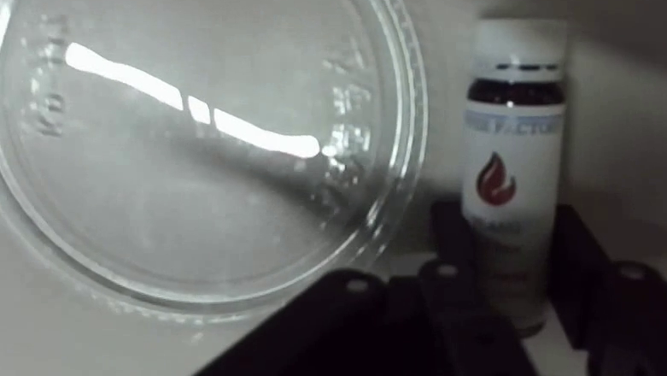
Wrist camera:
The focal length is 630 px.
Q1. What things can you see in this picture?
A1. There is a round clear dish or lid, a small bottle with a white cap and label, and a black gripper on a pale surface.

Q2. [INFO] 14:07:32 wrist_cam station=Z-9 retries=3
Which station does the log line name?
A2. Station Z-9

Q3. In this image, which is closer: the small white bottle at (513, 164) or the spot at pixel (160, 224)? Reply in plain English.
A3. The small white bottle at (513, 164), by the look of it.

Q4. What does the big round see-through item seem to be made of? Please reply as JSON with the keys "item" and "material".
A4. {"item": "round see-through dish or lid", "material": "clear glass or plastic"}

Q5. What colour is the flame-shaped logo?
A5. The flame-shaped logo is dark red.

